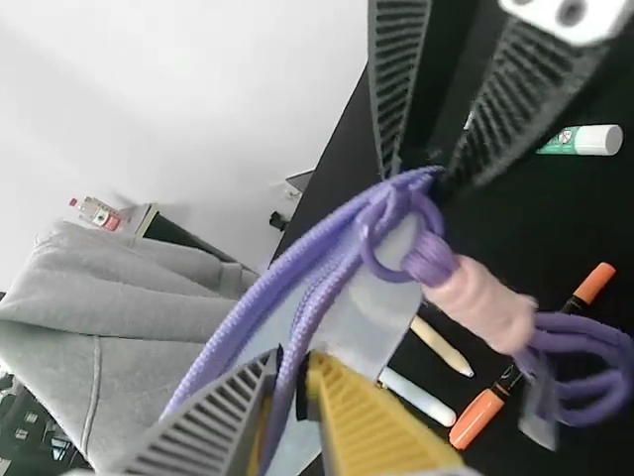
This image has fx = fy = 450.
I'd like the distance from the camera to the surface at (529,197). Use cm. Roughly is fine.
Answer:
36 centimetres
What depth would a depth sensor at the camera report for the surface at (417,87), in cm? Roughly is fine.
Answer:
15 centimetres
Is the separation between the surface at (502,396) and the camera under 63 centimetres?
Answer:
yep
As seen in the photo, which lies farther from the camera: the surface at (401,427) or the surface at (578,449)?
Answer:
the surface at (578,449)
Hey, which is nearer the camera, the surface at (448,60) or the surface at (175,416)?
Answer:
the surface at (175,416)
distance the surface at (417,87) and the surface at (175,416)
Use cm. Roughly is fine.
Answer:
12 centimetres
